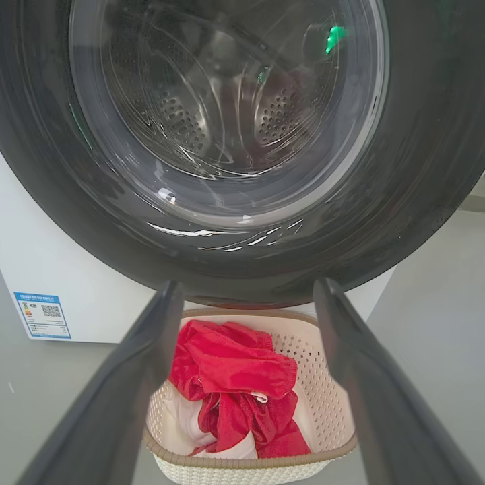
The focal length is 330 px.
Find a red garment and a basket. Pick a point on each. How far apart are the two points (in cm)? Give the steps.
Red garment: at (228, 364), depth ≈ 41.9 cm
Basket: at (291, 327), depth ≈ 53.3 cm
Difference in the image plane ≈ 9.7 cm
Depth difference = 53.3 - 41.9 = 11.4 cm
Total distance = √(difference in the image plane² + depth difference²) = √(9.7² + 11.4²) = 15.0 cm
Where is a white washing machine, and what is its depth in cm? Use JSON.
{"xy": [141, 133], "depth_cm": 38.6}
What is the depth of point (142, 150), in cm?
39.5
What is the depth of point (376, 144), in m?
0.33
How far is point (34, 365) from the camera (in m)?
0.54
